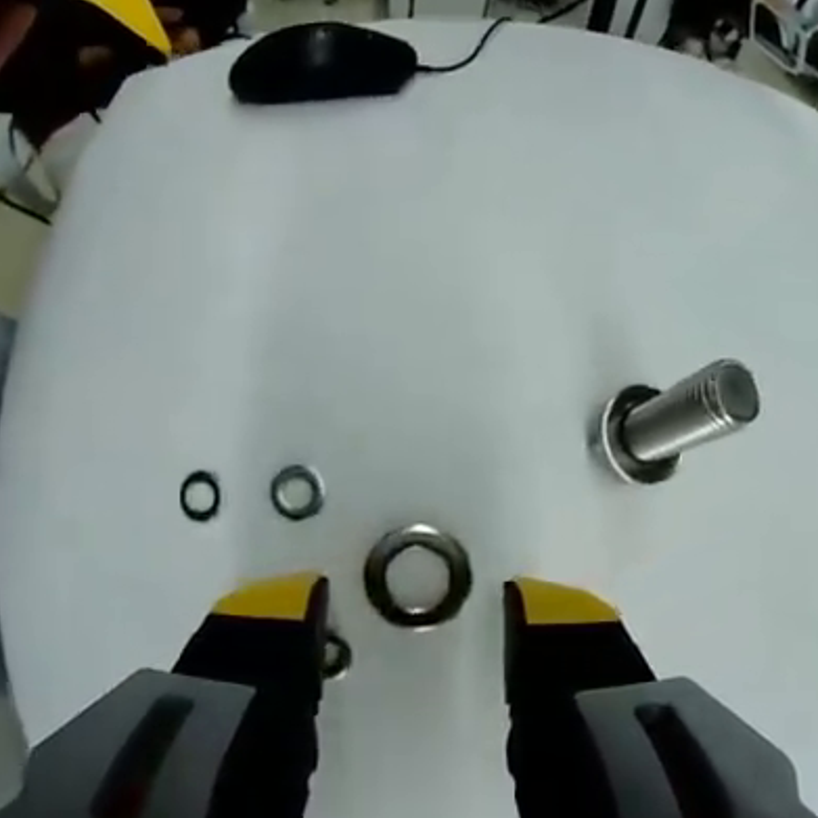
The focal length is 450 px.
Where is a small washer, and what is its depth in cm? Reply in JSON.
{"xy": [293, 473], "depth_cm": 14.7}
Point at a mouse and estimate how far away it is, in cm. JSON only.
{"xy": [312, 61], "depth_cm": 18.9}
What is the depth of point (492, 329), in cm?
16.1
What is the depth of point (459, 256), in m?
0.17
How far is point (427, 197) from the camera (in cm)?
18.1
